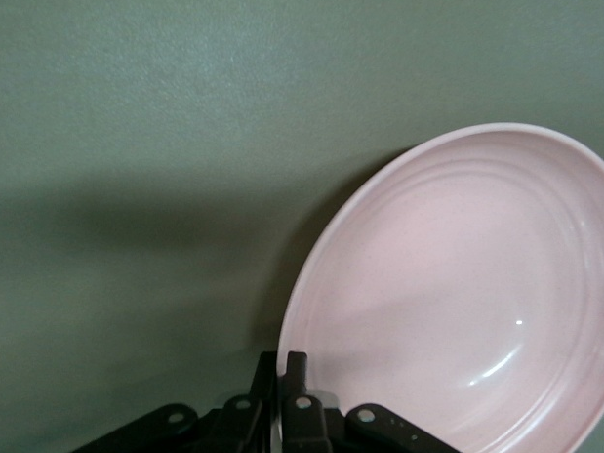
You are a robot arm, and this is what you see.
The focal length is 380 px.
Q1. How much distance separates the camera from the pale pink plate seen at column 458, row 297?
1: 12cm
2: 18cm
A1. 2: 18cm

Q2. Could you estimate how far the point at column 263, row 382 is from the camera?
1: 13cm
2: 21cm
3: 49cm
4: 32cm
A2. 1: 13cm

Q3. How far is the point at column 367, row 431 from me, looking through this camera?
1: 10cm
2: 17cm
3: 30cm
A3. 1: 10cm

